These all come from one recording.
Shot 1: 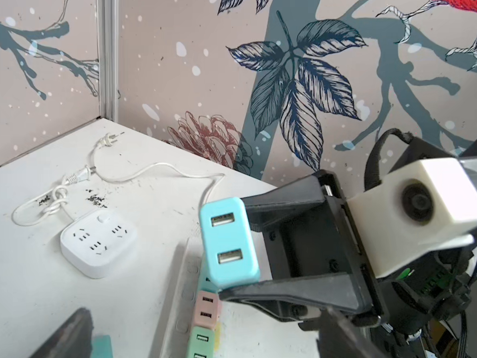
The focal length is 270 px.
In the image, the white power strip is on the left.
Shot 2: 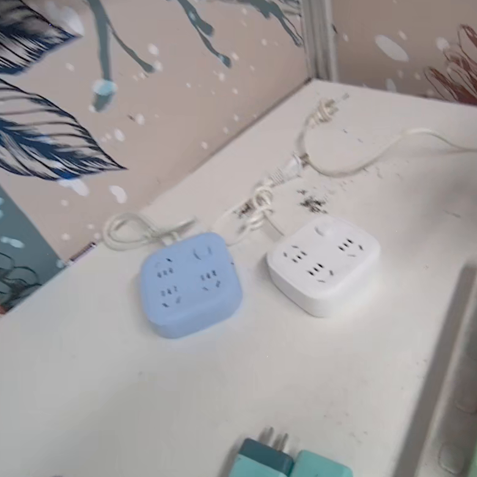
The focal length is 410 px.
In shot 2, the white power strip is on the right.
